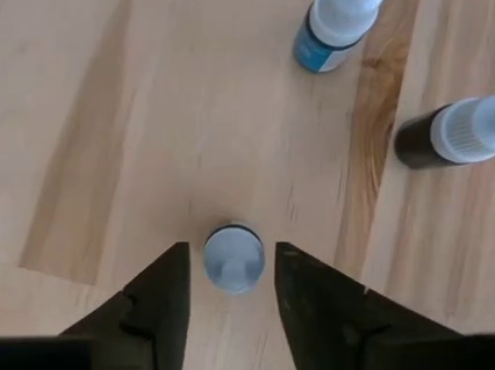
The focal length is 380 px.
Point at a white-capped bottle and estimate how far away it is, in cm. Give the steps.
Position in the image: (345, 7)
Edge pixels: (311, 8), (363, 34)
Span in the image = √((363 − 311)² + (34 − 8)²) = 58 px
True span ≈ 1.6 cm
Depth = focal length × true span ÷ span in the image = 380 × 1.6 ÷ 58 = 10.5 cm
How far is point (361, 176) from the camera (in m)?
0.134
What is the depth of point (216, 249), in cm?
9.9
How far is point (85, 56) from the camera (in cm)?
14.1
